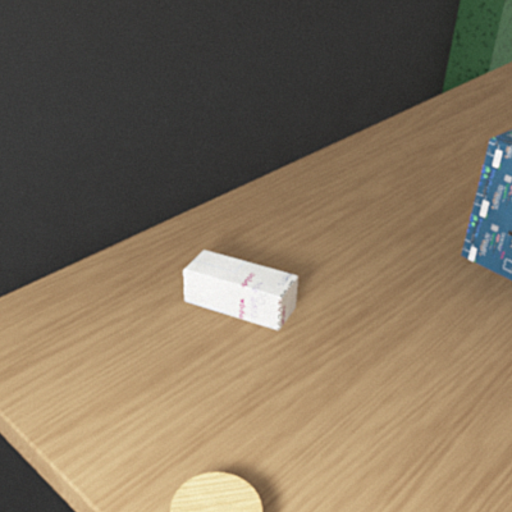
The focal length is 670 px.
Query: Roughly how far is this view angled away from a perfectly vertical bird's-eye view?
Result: 58 degrees
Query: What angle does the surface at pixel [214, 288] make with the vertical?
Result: 0 degrees
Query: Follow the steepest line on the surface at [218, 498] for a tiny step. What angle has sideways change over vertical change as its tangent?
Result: 90 degrees
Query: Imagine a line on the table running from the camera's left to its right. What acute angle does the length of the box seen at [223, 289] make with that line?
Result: 25 degrees
